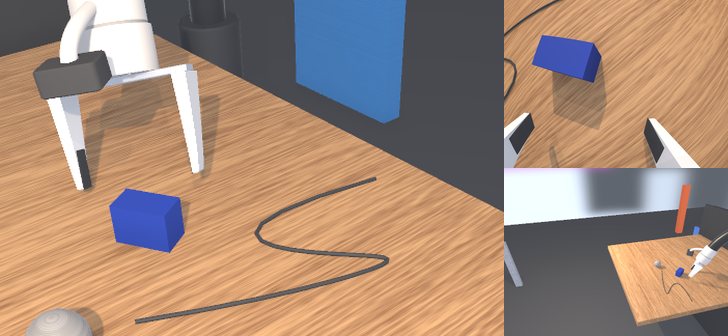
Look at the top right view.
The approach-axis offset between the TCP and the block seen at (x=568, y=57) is 0.9 cm.
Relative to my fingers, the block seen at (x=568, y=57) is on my left.
